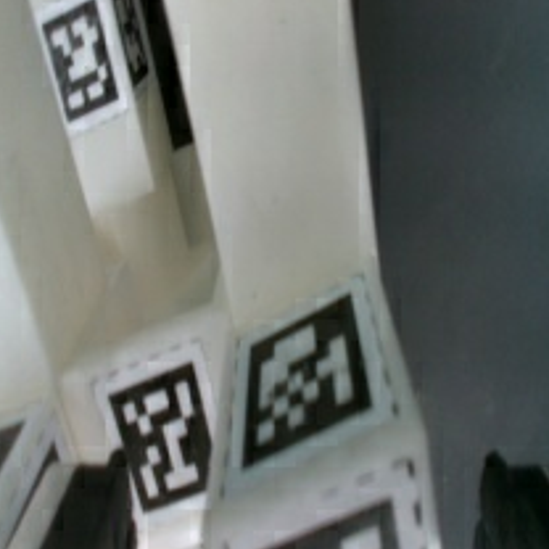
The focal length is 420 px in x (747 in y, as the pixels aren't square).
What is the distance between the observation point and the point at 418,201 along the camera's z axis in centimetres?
18.1

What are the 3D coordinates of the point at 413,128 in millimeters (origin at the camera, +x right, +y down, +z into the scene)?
(58, -34, 174)

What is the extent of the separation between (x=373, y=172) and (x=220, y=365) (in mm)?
115

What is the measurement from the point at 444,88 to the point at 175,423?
13.6cm

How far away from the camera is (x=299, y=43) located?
0.068 meters

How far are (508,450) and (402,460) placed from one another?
7.66 inches

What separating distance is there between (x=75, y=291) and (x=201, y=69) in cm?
4.5

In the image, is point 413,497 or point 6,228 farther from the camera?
point 6,228

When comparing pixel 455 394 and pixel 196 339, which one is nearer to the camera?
pixel 196 339

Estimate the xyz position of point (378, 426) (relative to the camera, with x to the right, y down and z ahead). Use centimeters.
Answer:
(1.3, 1.1, 5.2)

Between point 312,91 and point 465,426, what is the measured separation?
17.4 centimetres

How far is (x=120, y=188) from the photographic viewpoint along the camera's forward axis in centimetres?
13.8

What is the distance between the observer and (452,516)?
0.221m

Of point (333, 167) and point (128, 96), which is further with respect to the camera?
point (128, 96)

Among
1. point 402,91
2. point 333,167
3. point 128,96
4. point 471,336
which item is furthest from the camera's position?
point 471,336

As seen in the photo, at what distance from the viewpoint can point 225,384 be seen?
71 millimetres

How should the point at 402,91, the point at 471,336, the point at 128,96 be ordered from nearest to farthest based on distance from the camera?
the point at 128,96 → the point at 402,91 → the point at 471,336

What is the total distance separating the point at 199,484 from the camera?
3.61 inches

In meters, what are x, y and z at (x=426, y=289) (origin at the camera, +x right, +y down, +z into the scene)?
(0.070, 0.004, 0.191)

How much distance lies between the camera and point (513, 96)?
0.170m

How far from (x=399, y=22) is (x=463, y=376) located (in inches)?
3.94

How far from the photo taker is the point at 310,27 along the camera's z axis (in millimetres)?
67

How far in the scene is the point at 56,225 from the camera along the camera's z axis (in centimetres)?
9.0
